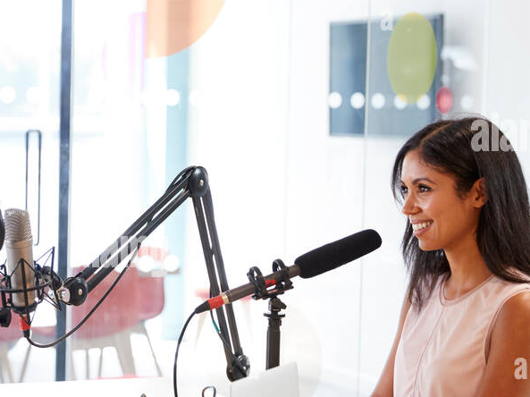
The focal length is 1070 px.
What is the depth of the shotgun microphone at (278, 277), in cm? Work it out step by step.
Edges: (195, 309), (382, 239)
Actual size across the line of sight ≈ 34.9 cm
Size in the image = √((382 − 195)² + (309 − 239)²) = 200 px
Depth = focal length × actual size ÷ size in the image = 1070 × 34.9 ÷ 200 = 186.7 cm
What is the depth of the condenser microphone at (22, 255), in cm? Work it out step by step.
Edges: (15, 208), (23, 316)
Actual size across the line of sight ≈ 20.2 cm
Size in the image = √((23 − 15)² + (316 − 208)²) = 108 px
Depth = focal length × actual size ÷ size in the image = 1070 × 20.2 ÷ 108 = 200.1 cm
